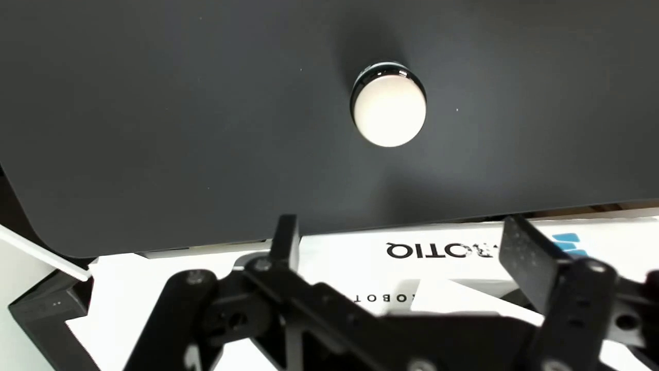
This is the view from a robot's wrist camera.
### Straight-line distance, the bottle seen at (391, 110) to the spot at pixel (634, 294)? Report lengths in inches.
7.5

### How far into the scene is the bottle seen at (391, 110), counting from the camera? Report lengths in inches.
10.8

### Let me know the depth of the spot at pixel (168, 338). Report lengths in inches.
3.3

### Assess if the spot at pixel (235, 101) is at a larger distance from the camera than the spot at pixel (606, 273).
yes

